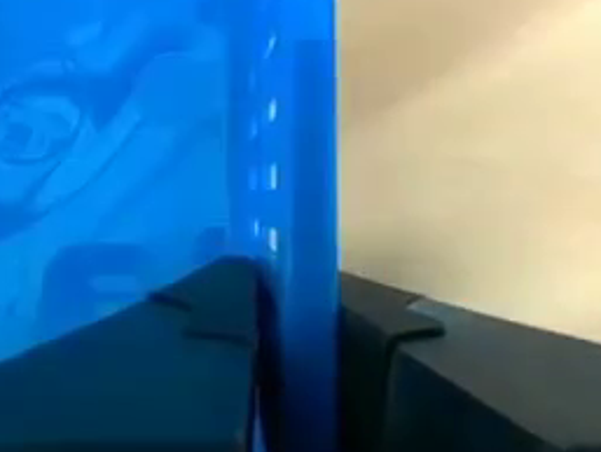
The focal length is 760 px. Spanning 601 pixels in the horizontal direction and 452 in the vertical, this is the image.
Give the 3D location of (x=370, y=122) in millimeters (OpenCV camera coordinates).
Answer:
(25, -38, 282)

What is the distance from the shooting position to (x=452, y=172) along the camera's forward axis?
0.28 m

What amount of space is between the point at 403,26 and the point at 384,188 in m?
0.06

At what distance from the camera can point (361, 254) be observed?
29.4 cm

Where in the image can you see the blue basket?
[293,209]

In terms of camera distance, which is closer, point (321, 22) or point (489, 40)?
point (321, 22)

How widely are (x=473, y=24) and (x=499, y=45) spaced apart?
1.1 centimetres

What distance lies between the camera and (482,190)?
277 mm

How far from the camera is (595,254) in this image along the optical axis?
0.892 feet

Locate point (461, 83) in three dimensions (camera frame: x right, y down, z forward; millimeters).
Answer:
(55, -50, 271)

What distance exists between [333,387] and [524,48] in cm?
21.5

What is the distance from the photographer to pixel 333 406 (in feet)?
0.24

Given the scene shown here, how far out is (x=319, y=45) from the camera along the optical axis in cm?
7.2

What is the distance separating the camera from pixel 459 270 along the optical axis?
0.28 m

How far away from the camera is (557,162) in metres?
0.27
